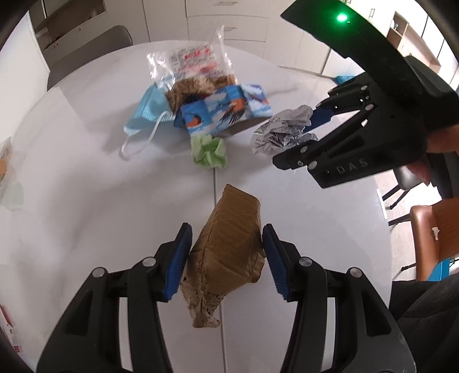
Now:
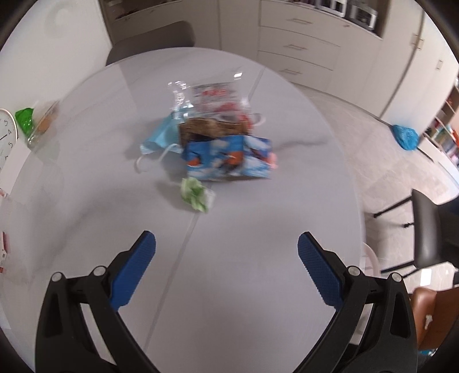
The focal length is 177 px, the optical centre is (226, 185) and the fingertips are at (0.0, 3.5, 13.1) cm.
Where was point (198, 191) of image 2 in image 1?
[213, 145]
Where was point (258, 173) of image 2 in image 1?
[264, 113]
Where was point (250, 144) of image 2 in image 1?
[246, 91]
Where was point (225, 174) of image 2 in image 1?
[233, 123]
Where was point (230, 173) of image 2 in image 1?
[239, 119]
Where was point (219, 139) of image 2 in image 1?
[214, 94]
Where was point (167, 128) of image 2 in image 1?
[150, 102]
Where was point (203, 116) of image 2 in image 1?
[190, 77]
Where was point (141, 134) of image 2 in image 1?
[118, 123]
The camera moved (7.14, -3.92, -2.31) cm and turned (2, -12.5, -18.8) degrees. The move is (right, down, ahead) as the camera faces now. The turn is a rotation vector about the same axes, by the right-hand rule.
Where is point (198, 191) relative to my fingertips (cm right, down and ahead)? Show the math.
Same point in image 1: (213, 145)
Lens distortion: small
Corrected for the turn = (213, 145) rotated by (-2, 12.5, 18.8) degrees = (264, 155)
Shift in x = 264 - 198 = 66 px
Pixels from centre = 264 - 226 = 38 px
Depth = (focal length * move right - pixels from centre * move ahead) / shift = (177 * 7.14 - 38 * (-2.31)) / 66 = (1263.78 - (-87.78)) / 66 = 1351.56 / 66 = 20.5 cm
Right of the camera = (x - centre x) * depth / focal length = (198 - 226) * 20.5 / 177 = -3.2 cm
Down from the camera = (y - centre y) * depth / focal length = (191 - 185) * 20.5 / 177 = 0.7 cm
Offset = (right, down, depth) - fingertips = (-3.2, 0.7, 20.5) - (0.0, 3.5, 13.1) = (-3.2, -2.8, 7.4) cm
If I closed now, would that point be between the fingertips? no
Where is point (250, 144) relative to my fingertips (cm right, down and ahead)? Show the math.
Same point in image 1: (246, 91)
Lens distortion: too large to triangulate
Depth ≈ 20.6 cm
Right of the camera = (x - centre x) * depth / focal length = (250 - 226) * 20.6 / 177 = 2.8 cm
Down from the camera = (y - centre y) * depth / focal length = (144 - 185) * 20.6 / 177 = -4.8 cm
Offset = (right, down, depth) - fingertips = (2.8, -4.8, 20.6) - (0.0, 3.5, 13.1) = (2.8, -8.3, 7.5) cm
If I closed now, would that point be between the fingertips? no
